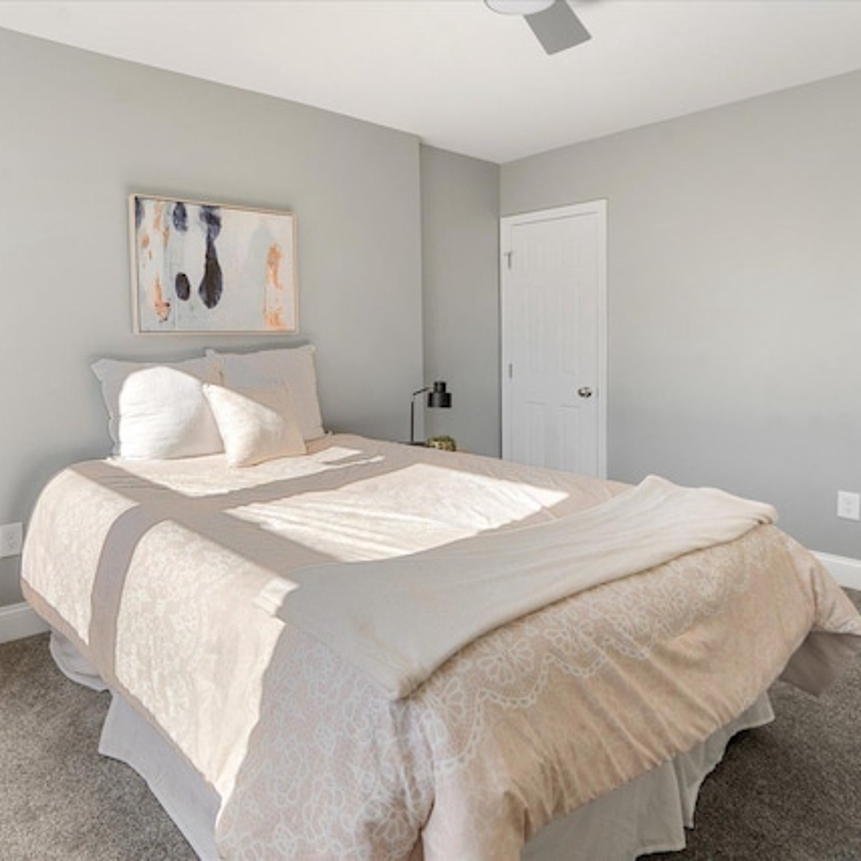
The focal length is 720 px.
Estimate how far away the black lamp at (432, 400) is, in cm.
421.1
